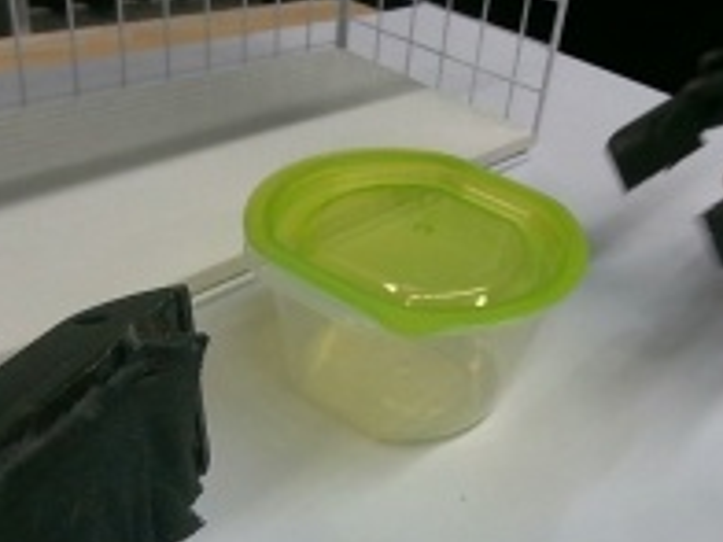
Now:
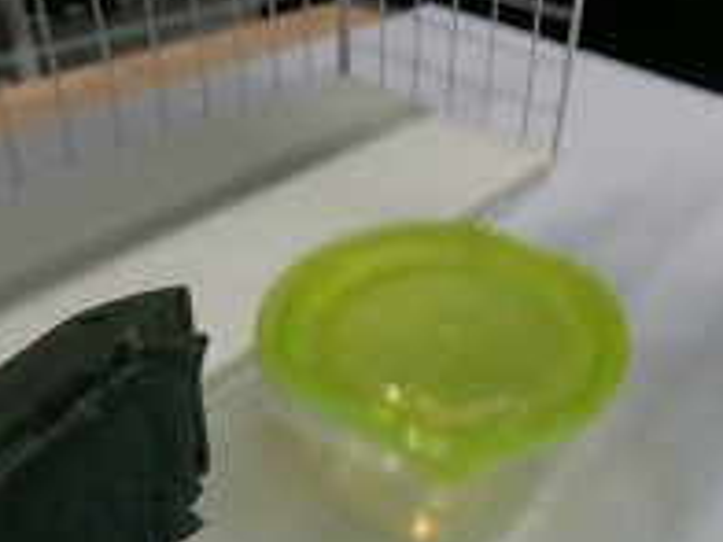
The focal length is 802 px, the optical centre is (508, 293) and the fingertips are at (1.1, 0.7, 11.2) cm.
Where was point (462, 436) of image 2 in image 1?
[432, 312]
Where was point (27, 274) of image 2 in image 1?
[30, 180]
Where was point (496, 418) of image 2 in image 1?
[461, 299]
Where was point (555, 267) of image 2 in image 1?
[523, 194]
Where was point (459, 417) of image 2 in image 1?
[428, 298]
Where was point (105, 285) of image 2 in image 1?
[103, 195]
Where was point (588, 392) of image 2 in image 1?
[547, 289]
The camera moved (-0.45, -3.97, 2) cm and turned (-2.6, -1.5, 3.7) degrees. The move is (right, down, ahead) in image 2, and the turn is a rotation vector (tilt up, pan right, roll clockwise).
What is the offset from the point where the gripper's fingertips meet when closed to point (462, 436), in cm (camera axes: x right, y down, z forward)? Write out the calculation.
In image 1: (432, 312)
Lens distortion: small
Without the rotation = (432, 312) rotated by (2.6, 1.5, -3.7) degrees = (453, 280)
Parallax in y = 280 - 436 = -156 px
Pixels from centre = 280 - 293 = -13 px
Depth = (focal length * move down - pixels from centre * move ahead) / parallax = (802 * (-3.97) - (-13) * 2) / (-156) = (-3183.94 - (-26)) / (-156) = -3157.94 / (-156) = 20.2 cm
Right of the camera = (x - centre x) * depth / focal length = (462 - 508) * 20.2 / 802 = -1.2 cm
Down from the camera = (y - centre y) * depth / focal length = (436 - 293) * 20.2 / 802 = 3.6 cm
From the fingertips = (right, down, depth) - fingertips = (-1.2, 3.6, 20.2) - (1.1, 0.7, 11.2) = (-2.3, 2.9, 9.0) cm
If I closed now, would that point be between the fingertips? no
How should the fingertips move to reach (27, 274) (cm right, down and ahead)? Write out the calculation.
In image 1: (30, 180)
Lens distortion: small
Without the rotation = (30, 180) rotated by (2.6, 1.5, -3.7) degrees = (48, 175)
Parallax in y = 175 - 274 = -99 px
Pixels from centre = 175 - 293 = -118 px
Depth = (focal length * move down - pixels from centre * move ahead) / parallax = (802 * (-3.97) - (-118) * 2) / (-99) = (-3183.94 - (-236)) / (-99) = -2947.94 / (-99) = 29.8 cm
Right of the camera ≈ -18.1 cm
Down from the camera ≈ -0.7 cm
From the fingertips = (right, down, depth) - fingertips = (-18.1, -0.7, 29.8) - (1.1, 0.7, 11.2) = (-19.2, -1.4, 18.6) cm
If I closed now, would that point be between the fingertips? no
